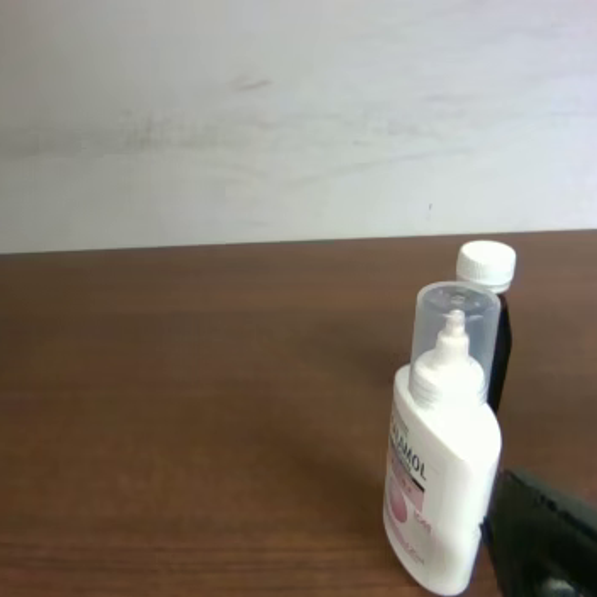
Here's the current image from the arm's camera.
Q1. Which way should I jog the tool to line it up with the white bottle at x=446, y=433, left or right?
A1. Right.

Q2. Which way should I jog the tool to line it up with the dark bottle at x=487, y=256, left or right?
A2. Right.

Q3. If we only count the gripper's forward direction, how far is the dark bottle at x=487, y=256 from the fingertips? Roughly is fine.
A3. 21 centimeters.

